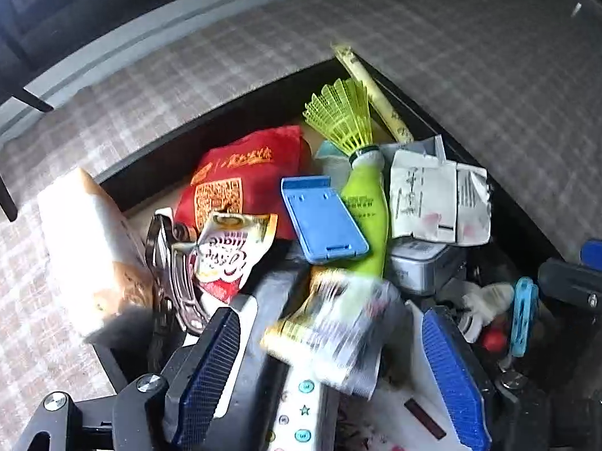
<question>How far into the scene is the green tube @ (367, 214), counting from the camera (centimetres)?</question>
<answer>I'd estimate 20.0 centimetres.</answer>
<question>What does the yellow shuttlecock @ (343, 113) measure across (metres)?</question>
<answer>roughly 0.051 metres</answer>
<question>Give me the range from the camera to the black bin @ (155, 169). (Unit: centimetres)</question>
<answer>Around 23.6 centimetres.</answer>
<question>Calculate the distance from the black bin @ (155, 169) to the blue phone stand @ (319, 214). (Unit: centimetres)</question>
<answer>I get 13.7 centimetres.</answer>
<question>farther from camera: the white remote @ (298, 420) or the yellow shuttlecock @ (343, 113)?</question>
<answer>The yellow shuttlecock is the more distant one.</answer>
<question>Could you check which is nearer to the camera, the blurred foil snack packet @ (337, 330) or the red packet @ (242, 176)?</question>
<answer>The blurred foil snack packet is nearer.</answer>
